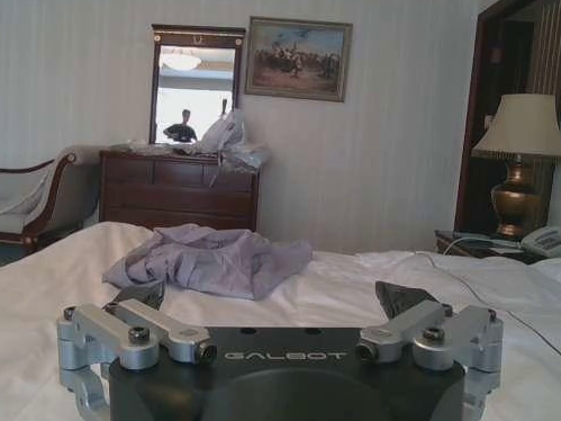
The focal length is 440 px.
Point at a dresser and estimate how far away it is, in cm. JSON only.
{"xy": [172, 189], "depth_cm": 316.3}
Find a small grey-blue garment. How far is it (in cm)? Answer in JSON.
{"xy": [223, 262], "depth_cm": 114.7}
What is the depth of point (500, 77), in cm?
322.5
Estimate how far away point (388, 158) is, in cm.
350.6
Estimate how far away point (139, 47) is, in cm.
358.0
